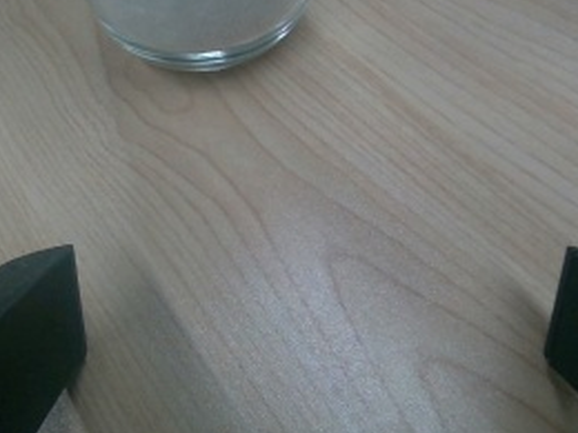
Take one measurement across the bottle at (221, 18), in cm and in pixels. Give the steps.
Actual size ≈ 4.6 cm
Opposite edges: (96, 18), (299, 18)
Apparent size = 299 - 96 = 203 px
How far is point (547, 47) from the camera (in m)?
0.122
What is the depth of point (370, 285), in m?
0.094
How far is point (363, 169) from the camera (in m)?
0.106
